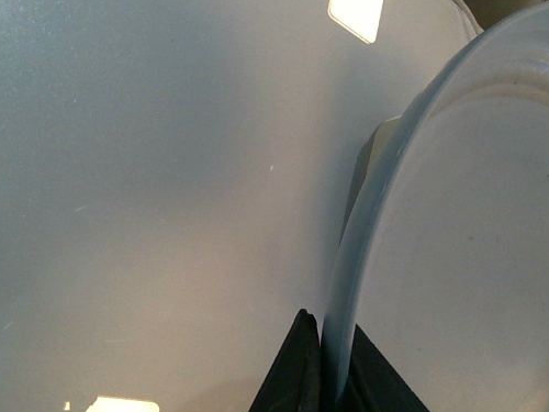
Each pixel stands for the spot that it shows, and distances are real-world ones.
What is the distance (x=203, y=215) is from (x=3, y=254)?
0.152m

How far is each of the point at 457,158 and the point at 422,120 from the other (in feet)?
0.161

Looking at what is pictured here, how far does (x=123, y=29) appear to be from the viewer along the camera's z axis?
14.54 inches

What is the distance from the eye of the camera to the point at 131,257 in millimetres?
346

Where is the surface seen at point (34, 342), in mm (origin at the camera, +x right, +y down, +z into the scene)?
(-167, 95, 301)

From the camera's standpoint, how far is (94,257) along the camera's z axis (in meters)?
0.331

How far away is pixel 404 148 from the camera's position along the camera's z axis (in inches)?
3.41

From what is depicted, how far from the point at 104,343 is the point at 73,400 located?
44 mm

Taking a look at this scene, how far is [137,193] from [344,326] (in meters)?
0.302

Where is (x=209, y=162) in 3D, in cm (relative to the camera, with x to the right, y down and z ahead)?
(-5.8, -3.9, 39.4)

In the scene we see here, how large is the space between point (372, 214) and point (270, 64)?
38.9 cm

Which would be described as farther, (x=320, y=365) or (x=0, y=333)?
(x=0, y=333)

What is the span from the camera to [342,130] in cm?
48.3

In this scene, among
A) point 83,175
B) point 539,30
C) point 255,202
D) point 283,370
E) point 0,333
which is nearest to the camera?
point 283,370

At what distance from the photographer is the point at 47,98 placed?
1.078ft

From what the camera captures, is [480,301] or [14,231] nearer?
[480,301]

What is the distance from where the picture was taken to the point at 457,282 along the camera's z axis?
0.431 feet

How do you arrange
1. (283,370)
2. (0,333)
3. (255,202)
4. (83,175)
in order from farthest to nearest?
(255,202) > (83,175) > (0,333) > (283,370)

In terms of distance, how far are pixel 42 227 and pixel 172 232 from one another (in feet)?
0.320

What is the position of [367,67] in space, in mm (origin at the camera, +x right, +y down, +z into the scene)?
(108, -160, 517)

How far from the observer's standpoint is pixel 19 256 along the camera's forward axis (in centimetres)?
30.4

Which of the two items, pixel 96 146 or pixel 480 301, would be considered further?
pixel 96 146

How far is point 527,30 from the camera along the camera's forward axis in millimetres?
122
